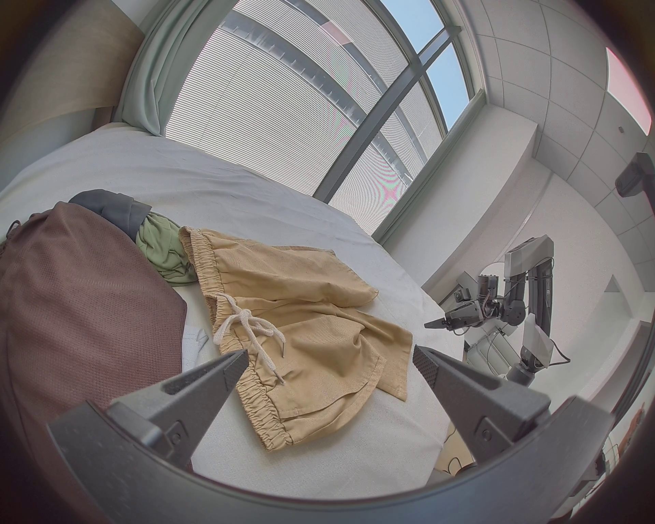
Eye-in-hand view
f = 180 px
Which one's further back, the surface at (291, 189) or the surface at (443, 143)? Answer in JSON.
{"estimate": "surface at (443, 143)"}
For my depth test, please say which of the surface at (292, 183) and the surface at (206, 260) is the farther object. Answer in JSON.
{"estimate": "surface at (292, 183)"}
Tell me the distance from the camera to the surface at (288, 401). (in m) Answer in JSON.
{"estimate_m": 0.167}
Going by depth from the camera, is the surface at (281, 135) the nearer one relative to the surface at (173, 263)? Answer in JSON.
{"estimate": false}
